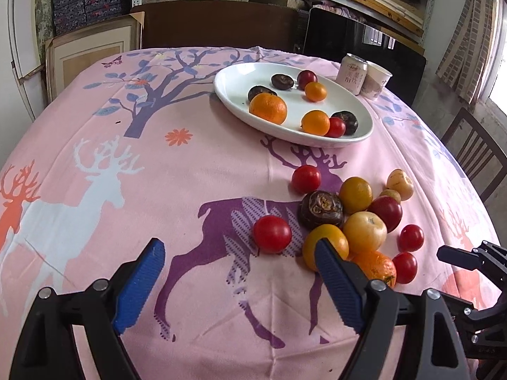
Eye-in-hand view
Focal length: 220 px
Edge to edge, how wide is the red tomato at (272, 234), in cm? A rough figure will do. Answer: 3 cm
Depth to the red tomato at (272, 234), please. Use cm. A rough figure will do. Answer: 16 cm
